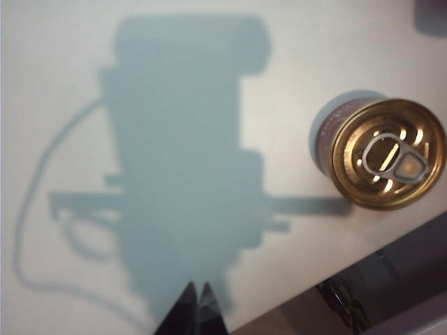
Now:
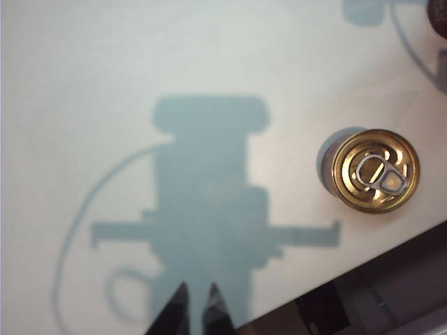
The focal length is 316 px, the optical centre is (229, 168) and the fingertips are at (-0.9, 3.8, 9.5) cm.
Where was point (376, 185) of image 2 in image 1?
[388, 174]
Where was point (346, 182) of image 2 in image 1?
[349, 171]
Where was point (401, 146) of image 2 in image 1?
[424, 121]
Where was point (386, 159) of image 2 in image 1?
[402, 138]
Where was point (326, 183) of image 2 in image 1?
[323, 169]
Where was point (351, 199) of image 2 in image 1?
[355, 192]
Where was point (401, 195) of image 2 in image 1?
[421, 183]
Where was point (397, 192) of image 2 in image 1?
[415, 179]
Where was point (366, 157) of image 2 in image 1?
[376, 137]
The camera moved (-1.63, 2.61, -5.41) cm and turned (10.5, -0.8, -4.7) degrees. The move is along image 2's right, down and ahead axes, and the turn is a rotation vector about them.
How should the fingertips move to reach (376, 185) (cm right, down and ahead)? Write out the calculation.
Same point in image 1: (388, 174)
Lens distortion: small
With the camera's turn undone = (388, 174) rotated by (-10.5, 0.8, 4.7) degrees = (394, 247)
Parallax in y = 247 - 185 = 62 px
Pixels from centre = 247 - 168 = 79 px
Depth = (focal length * move down - pixels from centre * move ahead) / parallax = (316 * 2.61 - 79 * (-5.41)) / 62 = (824.76 - (-427.39)) / 62 = 1252.15 / 62 = 20.2 cm
Right of the camera = (x - centre x) * depth / focal length = (376 - 229) * 20.2 / 316 = 9.4 cm
Down from the camera = (y - centre y) * depth / focal length = (185 - 168) * 20.2 / 316 = 1.1 cm
Offset = (right, down, depth) - fingertips = (9.4, 1.1, 20.2) - (-0.9, 3.8, 9.5) = (10.3, -2.7, 10.7) cm
Would the fingertips close on that exact spot? no
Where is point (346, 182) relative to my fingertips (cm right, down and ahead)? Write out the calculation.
Same point in image 1: (349, 171)
Lens distortion: small
With the camera's turn undone = (349, 171) rotated by (-10.5, 0.8, 4.7) degrees = (354, 240)
Parallax in y = 240 - 182 = 58 px
Pixels from centre = 240 - 168 = 72 px
Depth = (focal length * move down - pixels from centre * move ahead) / parallax = (316 * 2.61 - 72 * (-5.41)) / 58 = (824.76 - (-389.52)) / 58 = 1214.28 / 58 = 20.9 cm
Right of the camera = (x - centre x) * depth / focal length = (346 - 229) * 20.9 / 316 = 7.7 cm
Down from the camera = (y - centre y) * depth / focal length = (182 - 168) * 20.9 / 316 = 0.9 cm
Offset = (right, down, depth) - fingertips = (7.7, 0.9, 20.9) - (-0.9, 3.8, 9.5) = (8.6, -2.9, 11.4) cm
Would the fingertips close on that exact spot? no
